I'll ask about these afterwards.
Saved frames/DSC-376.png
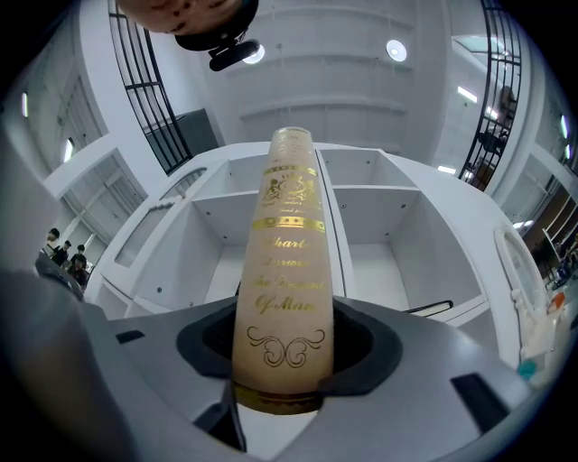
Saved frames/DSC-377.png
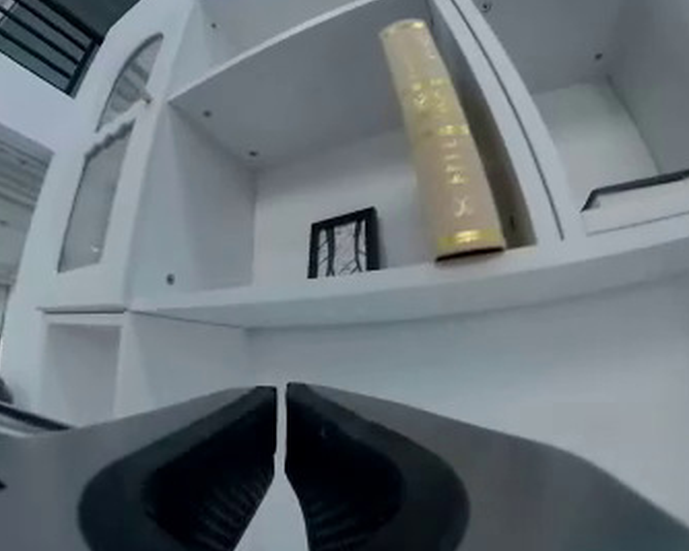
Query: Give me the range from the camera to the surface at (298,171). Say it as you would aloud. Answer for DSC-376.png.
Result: four inches
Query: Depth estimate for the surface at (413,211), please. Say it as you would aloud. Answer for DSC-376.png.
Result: twelve inches
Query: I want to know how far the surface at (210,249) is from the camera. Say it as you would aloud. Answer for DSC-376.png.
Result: eighteen inches
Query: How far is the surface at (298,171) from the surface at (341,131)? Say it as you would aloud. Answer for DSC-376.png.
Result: one hundred ninety-two inches
